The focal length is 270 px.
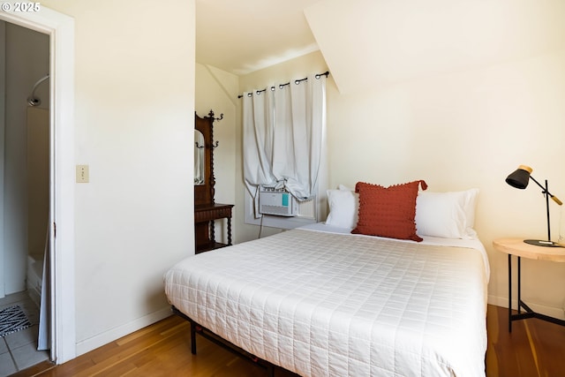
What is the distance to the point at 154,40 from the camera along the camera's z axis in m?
2.05

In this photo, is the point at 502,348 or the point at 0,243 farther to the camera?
the point at 0,243

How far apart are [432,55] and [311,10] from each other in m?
1.14

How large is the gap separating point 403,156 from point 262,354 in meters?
2.25

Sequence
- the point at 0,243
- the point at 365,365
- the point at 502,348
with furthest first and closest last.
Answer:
the point at 0,243, the point at 502,348, the point at 365,365

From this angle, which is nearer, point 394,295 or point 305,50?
point 394,295

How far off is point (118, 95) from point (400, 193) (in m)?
2.22

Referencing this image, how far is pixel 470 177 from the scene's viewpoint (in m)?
2.41

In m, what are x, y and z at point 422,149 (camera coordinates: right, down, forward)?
(1.33, -0.37, 2.62)

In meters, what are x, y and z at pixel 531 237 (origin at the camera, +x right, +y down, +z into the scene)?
(1.97, 0.39, 2.18)

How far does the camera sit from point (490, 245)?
2.36 meters

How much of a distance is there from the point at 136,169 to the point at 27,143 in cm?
167

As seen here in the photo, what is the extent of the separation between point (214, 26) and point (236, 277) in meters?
2.49

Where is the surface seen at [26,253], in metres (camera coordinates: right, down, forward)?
(-2.56, 0.65, 2.74)

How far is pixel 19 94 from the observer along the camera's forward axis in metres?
2.69

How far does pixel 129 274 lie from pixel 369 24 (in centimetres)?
278

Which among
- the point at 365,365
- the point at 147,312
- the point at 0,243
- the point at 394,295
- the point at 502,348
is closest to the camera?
the point at 365,365

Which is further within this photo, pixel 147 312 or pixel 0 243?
pixel 0 243

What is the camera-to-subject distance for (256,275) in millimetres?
1392

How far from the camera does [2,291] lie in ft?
8.32

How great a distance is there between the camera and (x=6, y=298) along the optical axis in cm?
252

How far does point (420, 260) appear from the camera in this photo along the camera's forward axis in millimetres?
1630

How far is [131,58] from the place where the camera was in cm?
193
